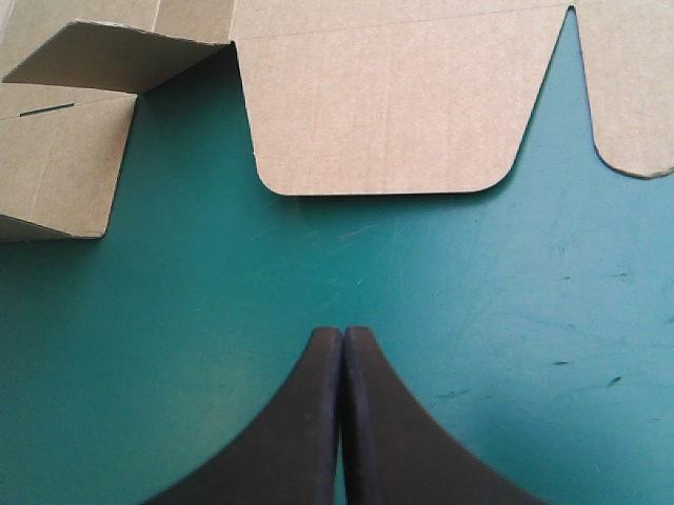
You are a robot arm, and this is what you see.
Please identify which of the point at (637, 76) and the point at (82, 321) is nearest the camera. Reply in plain English.
Of the point at (637, 76) and the point at (82, 321), the shallower in depth is the point at (637, 76).

Say the depth of the point at (297, 263). No need to be exact. Reply in plain English.
The z-distance from the camera to the point at (297, 263) is 269 millimeters.

Is the camera closer to the point at (30, 323) than to the point at (502, 341)? True or false?
false

From the viewpoint of this shot, is the point at (282, 120) under 690 millimeters away? True or false?
true

How far from the camera would you say the point at (364, 290) is? No need to be exact. Reply in plain English.
From the viewpoint of this photo, the point at (364, 290) is 249 millimeters away.

how far away is the point at (82, 321) from the point at (297, 263)
No need to be exact. Reply in plain English.
From the point at (297, 263) to the point at (82, 321) it is 144 millimeters.

